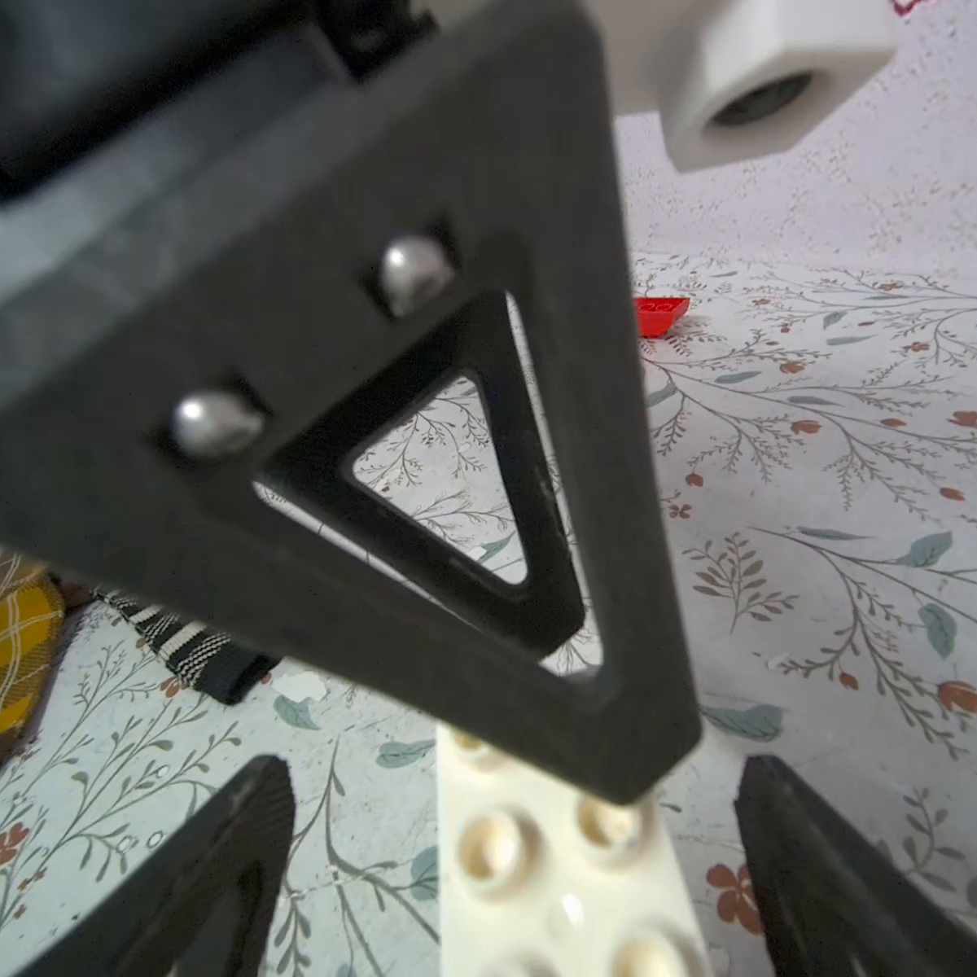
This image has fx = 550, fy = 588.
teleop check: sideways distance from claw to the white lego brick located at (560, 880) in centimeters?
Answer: Roughly 0.6 centimetres to the right.
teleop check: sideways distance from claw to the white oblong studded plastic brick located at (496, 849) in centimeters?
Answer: Roughly 0.3 centimetres to the left.
